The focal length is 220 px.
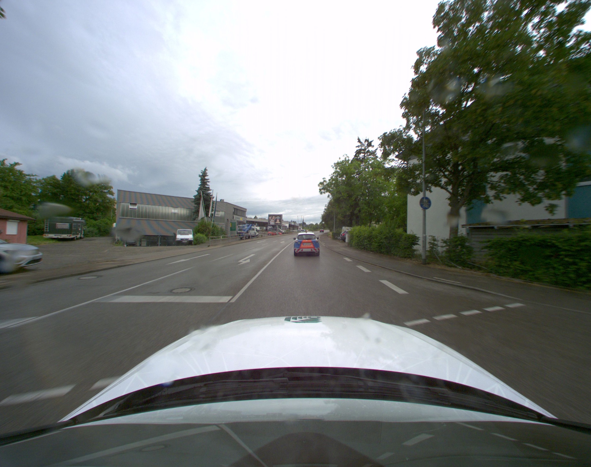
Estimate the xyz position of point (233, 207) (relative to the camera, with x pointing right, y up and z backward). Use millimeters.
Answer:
(-14259, 5298, -47526)

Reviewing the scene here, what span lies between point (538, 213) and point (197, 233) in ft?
105

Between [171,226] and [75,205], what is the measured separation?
76.1 ft

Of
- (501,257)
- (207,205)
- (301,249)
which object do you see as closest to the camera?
(501,257)

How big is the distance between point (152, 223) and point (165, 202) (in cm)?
413

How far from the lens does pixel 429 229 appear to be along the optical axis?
52.4 ft

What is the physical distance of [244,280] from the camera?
23.8ft

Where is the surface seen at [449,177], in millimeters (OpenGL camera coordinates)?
(7209, 2621, -10659)

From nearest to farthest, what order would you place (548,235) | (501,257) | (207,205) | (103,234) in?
(548,235)
(501,257)
(207,205)
(103,234)

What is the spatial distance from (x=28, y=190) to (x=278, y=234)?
4516cm

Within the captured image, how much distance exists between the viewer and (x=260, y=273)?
332 inches

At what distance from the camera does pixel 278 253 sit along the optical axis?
15.9 m

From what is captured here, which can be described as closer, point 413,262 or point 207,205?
point 413,262

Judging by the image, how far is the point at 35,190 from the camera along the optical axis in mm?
39041

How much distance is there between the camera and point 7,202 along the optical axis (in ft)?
96.2

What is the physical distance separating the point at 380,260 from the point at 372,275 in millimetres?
3638

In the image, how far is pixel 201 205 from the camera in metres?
35.6

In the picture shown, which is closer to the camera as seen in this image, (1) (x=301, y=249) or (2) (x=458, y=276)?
(2) (x=458, y=276)

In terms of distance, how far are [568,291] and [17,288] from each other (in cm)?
1494

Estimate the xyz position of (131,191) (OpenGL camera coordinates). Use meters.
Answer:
(-27.29, 6.46, -35.84)

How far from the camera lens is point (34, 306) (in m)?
4.63

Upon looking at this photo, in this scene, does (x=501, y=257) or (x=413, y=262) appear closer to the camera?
(x=501, y=257)

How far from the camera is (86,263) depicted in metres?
10.2
